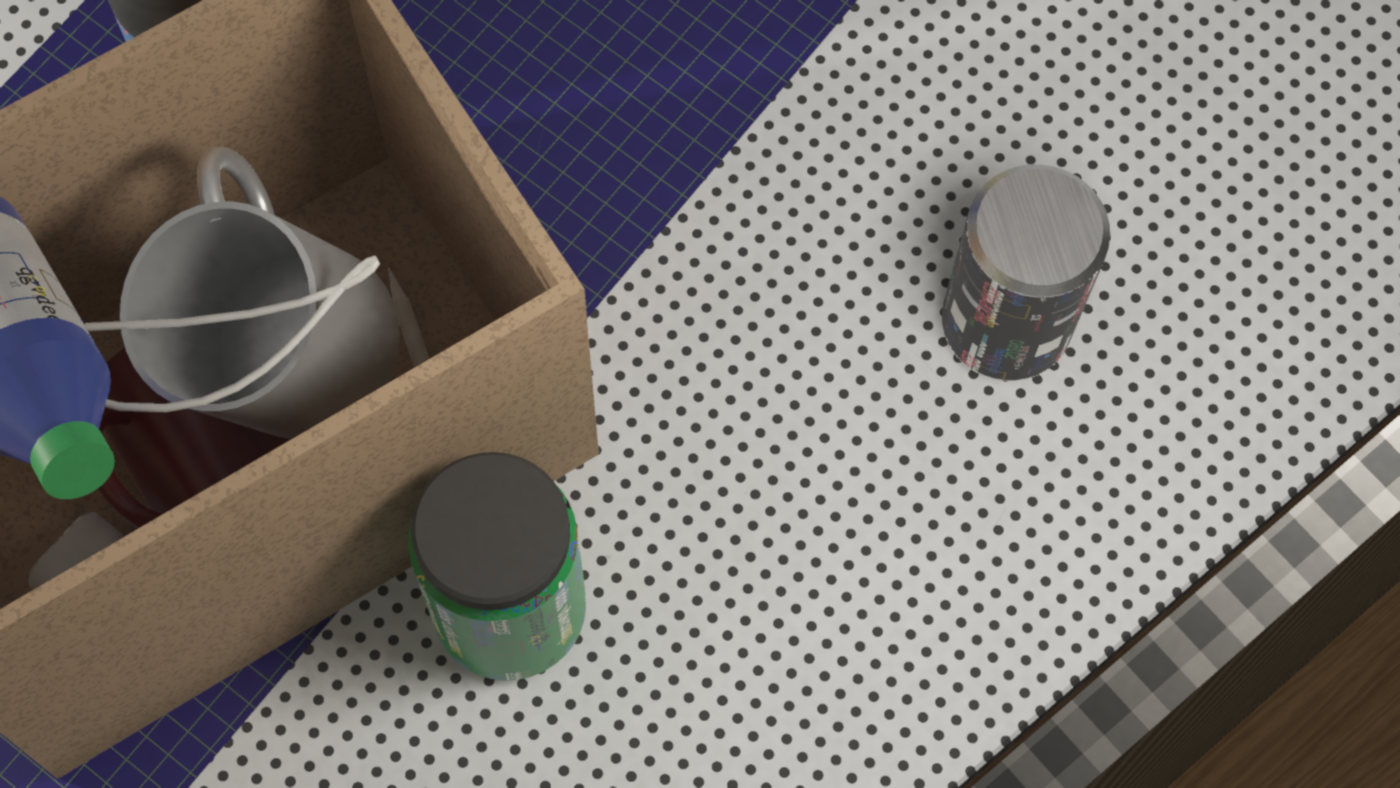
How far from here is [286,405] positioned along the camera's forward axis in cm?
107.7

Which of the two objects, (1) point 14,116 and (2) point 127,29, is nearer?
(1) point 14,116

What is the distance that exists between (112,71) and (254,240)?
0.105 meters

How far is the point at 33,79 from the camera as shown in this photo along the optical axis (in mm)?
1302

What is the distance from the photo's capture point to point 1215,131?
1.300 m

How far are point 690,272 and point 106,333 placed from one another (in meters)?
0.294

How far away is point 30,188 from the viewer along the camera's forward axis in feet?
3.633

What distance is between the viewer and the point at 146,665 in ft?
3.662

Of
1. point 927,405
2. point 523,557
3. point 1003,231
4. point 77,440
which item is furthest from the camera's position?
point 927,405

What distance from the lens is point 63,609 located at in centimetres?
100.0

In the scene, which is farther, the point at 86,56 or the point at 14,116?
the point at 86,56

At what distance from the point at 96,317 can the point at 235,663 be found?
19.5 centimetres

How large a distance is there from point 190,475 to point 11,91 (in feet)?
0.904

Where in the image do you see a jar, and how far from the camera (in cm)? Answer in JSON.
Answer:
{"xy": [499, 565], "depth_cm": 107.3}

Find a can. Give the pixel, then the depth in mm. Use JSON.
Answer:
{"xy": [1024, 271], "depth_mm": 1141}

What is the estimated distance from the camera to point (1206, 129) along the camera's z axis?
130.0 cm

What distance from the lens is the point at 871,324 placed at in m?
1.262

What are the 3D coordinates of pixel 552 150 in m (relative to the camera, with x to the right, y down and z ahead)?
(-0.076, -0.125, 1.292)

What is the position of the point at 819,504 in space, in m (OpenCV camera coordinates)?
(0.059, 0.054, 1.230)
